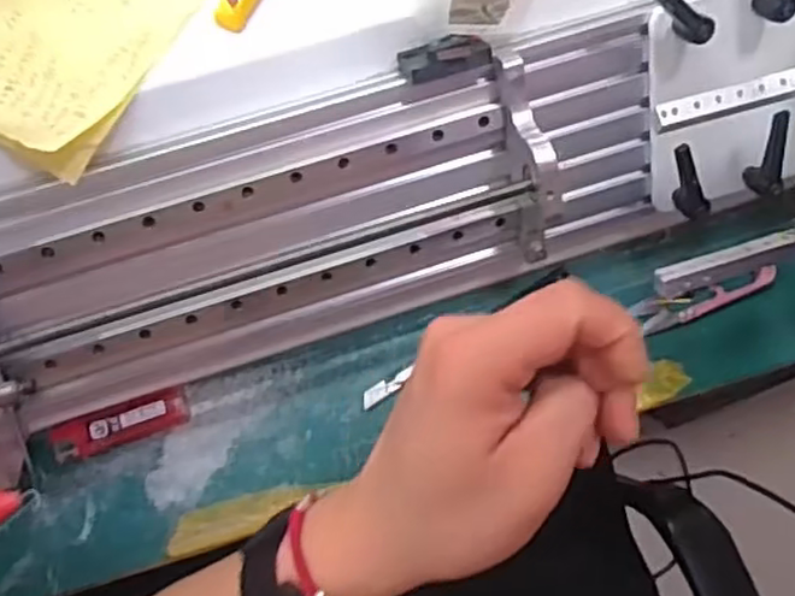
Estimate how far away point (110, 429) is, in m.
0.470
